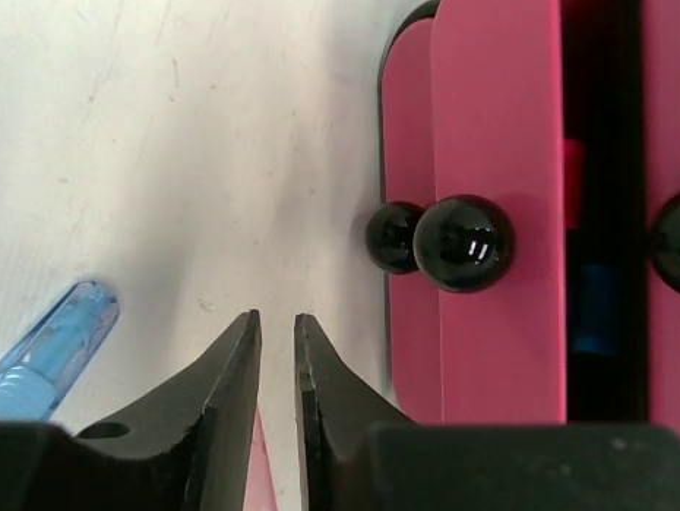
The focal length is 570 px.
which is deeper the spot at <190, 267> or the spot at <677, 498>
Tell me briefly.
The spot at <190, 267>, it's more distant.

Distance of the spot at <554, 237> from the lens? Tell me briefly.
164 mm, roughly.

Need depth of the spot at <318, 32> from the camera. Tell me briefly.
I'd say 248 mm.

Camera-wise, the spot at <508, 25> or the spot at <255, 166>, which is closer? Tell me briefly.
Pretty sure it's the spot at <508, 25>.

Check: the spot at <515, 21> nearer than 83 mm to camera? Reply YES or NO.
NO.

